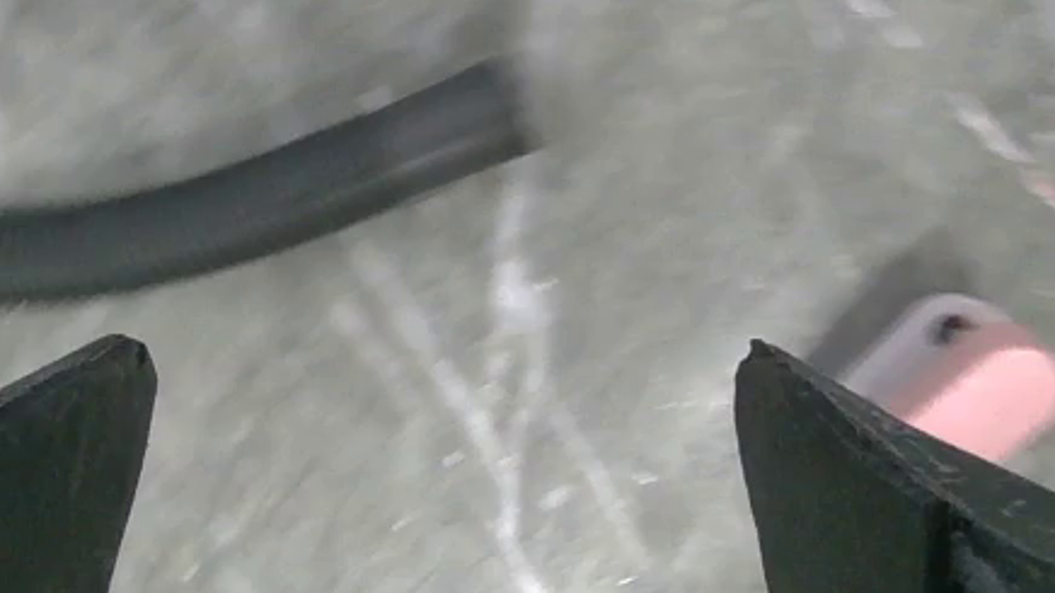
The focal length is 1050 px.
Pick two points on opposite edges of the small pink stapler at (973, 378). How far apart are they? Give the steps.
Actual span ~ 4.6 cm
Edges: (891, 329), (1050, 425)
Apparent span = sqrt((1050 - 891)**2 + (425 - 329)**2) = 186 px
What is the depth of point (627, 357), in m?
0.272
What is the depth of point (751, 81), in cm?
26.0
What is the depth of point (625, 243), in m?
0.267
